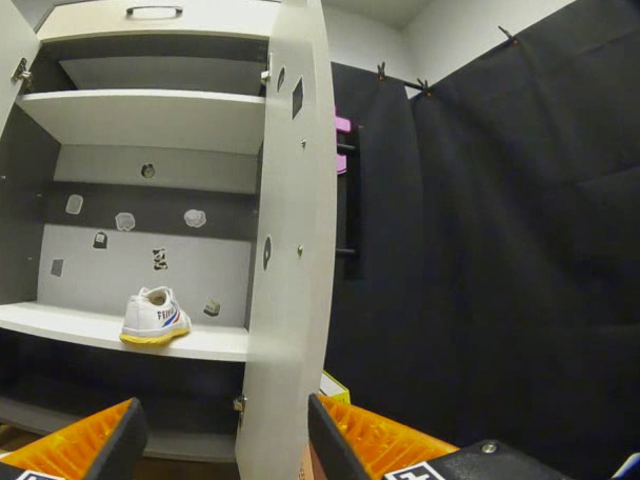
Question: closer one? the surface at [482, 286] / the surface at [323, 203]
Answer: The surface at [323, 203].

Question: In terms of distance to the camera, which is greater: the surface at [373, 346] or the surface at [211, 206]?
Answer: The surface at [373, 346].

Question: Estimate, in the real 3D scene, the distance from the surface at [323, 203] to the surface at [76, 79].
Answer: Approximately 757 millimetres.

